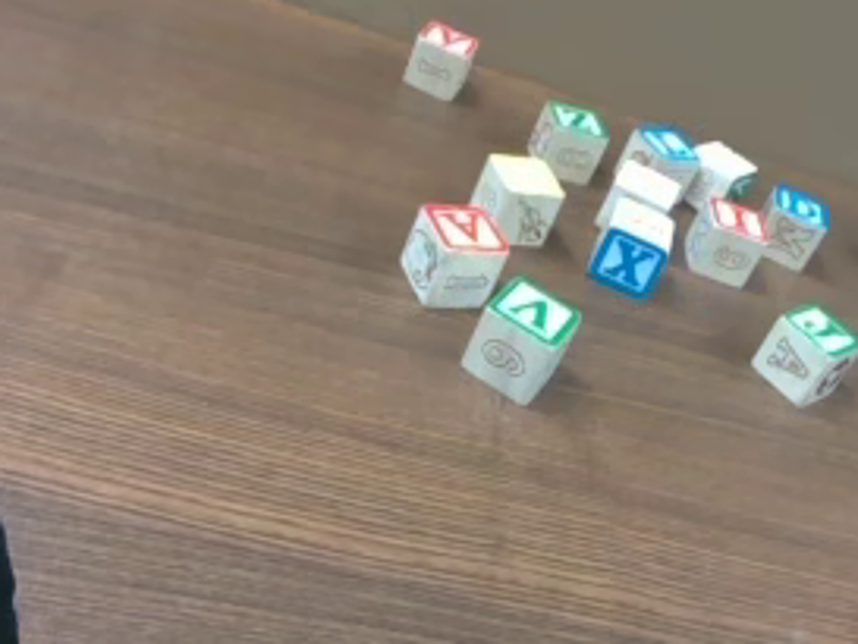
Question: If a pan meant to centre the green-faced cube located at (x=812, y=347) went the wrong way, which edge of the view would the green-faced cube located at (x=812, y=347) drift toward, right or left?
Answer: Right

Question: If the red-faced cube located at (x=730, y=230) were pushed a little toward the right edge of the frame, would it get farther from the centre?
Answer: Yes

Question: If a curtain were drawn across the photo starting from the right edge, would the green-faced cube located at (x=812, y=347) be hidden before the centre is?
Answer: Yes

